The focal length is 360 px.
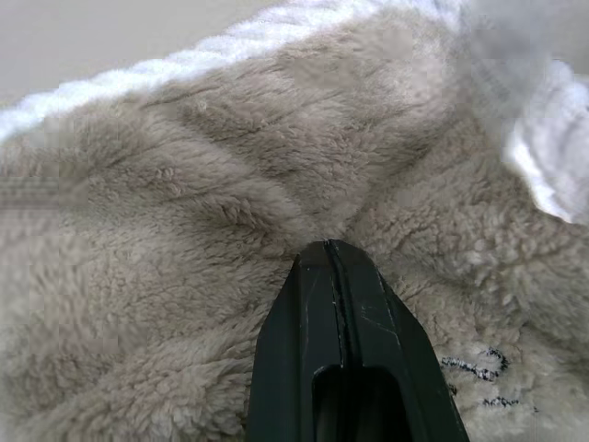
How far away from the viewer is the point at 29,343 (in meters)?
0.07

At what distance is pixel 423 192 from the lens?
9.1 centimetres

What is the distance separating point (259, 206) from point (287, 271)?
1.8 centimetres

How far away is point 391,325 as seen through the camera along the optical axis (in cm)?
6.7

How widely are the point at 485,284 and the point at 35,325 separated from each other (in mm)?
96

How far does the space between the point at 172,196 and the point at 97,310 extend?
0.03m

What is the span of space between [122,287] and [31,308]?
18 mm

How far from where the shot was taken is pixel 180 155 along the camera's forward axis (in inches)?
3.46

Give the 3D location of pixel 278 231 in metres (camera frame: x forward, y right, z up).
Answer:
(0.093, -0.004, -0.002)

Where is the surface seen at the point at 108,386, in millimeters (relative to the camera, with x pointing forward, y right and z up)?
(74, -38, -34)

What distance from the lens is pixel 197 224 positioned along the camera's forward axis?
9.1 cm

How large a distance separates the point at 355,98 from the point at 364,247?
4.0 centimetres

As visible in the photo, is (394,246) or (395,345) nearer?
(395,345)

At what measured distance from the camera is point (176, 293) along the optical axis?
85 mm

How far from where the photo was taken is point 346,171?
97 millimetres

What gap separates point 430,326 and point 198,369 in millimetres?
50

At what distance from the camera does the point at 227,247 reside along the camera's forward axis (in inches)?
3.59

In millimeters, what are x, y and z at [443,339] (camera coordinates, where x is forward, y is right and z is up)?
(77, 32, -25)

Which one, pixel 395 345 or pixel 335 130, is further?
pixel 335 130

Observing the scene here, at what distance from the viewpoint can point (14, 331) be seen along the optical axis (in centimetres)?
7.4
